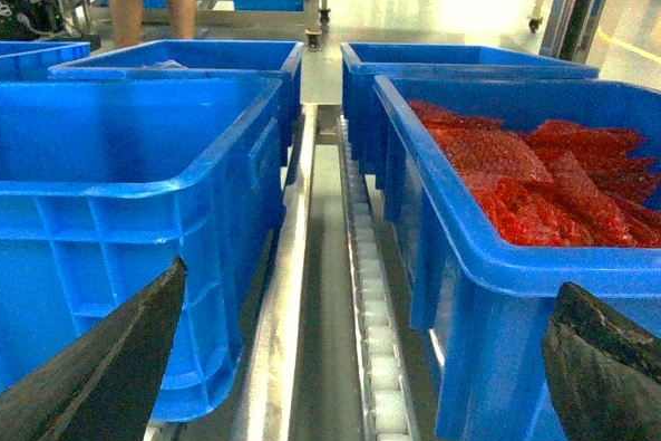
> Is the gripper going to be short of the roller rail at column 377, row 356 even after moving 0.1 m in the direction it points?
Yes
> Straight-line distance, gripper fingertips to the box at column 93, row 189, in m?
0.161
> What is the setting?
It looks like a warehouse or work area with plastic bins beside metal roller rails.
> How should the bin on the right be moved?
Keep it level so nothing spills.
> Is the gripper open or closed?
Open.
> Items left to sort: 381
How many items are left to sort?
381 items
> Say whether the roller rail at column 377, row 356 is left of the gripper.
No
